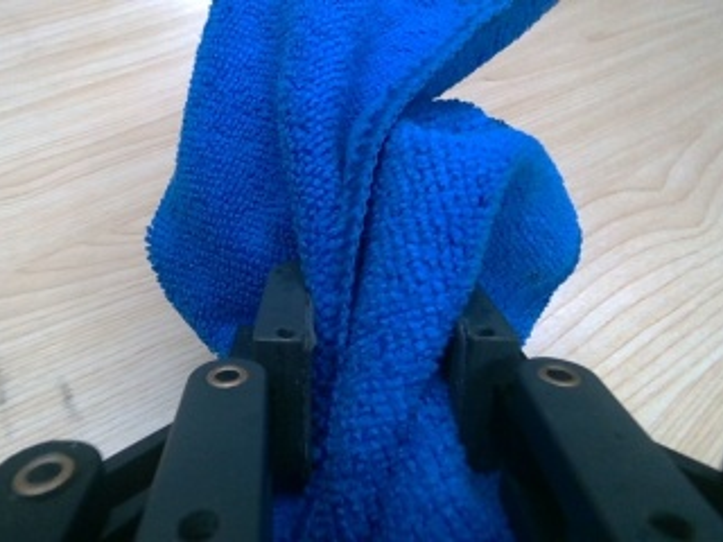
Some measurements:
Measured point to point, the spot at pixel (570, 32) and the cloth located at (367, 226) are 319 mm apart.
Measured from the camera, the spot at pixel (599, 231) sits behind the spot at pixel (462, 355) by 162 mm.
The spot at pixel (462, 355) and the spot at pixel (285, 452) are 33 mm apart.
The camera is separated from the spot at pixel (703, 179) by 273 mm.
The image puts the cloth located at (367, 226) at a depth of 89 mm.
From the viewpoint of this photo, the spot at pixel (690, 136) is 292 mm away.
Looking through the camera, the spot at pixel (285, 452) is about 78 mm away.
